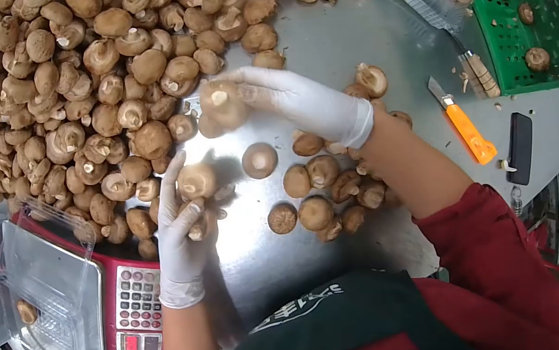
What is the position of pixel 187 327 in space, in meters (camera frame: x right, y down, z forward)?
(-0.112, 0.196, 0.313)

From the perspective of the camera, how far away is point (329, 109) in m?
0.256

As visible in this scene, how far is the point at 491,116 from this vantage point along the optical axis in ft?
1.377

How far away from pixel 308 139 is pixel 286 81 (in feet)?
0.381

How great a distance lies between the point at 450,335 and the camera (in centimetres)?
17.8

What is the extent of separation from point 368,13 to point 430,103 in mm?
173

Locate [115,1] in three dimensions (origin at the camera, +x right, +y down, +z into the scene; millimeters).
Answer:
(-210, -232, 278)

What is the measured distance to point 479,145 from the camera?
15.86 inches

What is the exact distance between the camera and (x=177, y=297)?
1.022ft

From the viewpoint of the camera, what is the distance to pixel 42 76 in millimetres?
235

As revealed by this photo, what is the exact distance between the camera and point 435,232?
0.970ft

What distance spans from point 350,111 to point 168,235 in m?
0.235

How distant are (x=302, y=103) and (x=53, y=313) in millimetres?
463

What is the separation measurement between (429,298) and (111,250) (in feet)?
1.469

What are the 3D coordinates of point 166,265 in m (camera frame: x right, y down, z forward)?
(-0.132, 0.108, 0.308)

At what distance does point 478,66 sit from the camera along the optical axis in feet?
1.271

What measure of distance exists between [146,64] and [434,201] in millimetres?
369

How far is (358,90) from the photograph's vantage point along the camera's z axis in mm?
379
